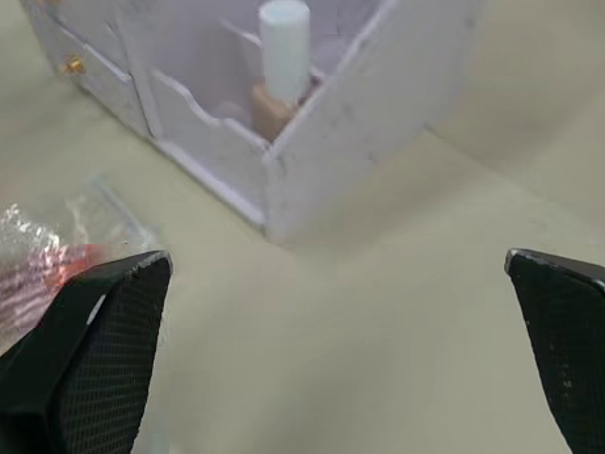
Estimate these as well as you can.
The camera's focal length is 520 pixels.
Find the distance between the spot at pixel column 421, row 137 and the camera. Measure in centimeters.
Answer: 35.9
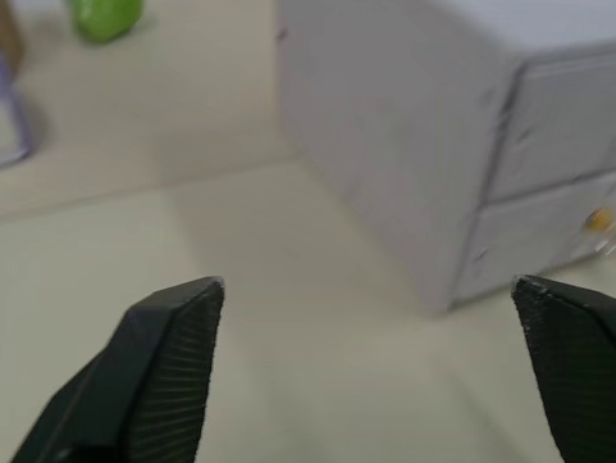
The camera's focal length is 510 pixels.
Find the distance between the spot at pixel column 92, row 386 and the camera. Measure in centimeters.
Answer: 6.2
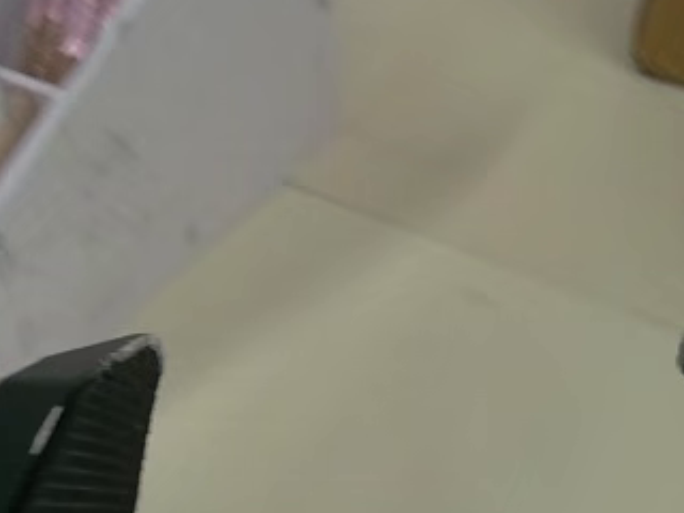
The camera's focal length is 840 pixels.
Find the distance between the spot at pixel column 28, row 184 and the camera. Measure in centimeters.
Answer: 24.2
